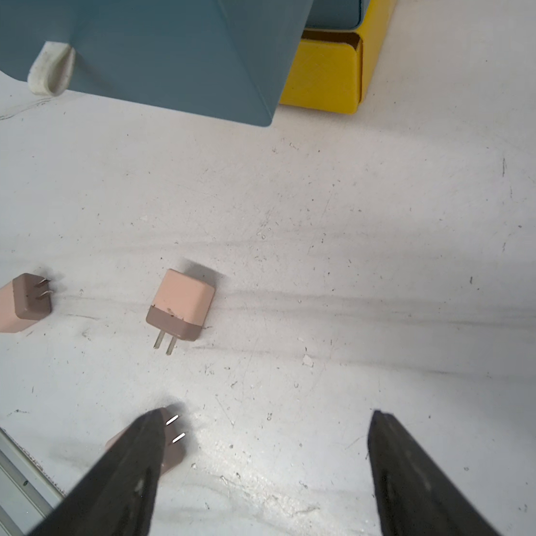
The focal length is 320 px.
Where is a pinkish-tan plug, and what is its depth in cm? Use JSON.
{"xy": [19, 304], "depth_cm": 30.8}
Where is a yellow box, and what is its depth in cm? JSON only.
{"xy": [333, 64], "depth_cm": 24.5}
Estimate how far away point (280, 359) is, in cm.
25.2
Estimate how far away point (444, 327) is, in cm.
22.7
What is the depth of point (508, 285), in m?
0.224
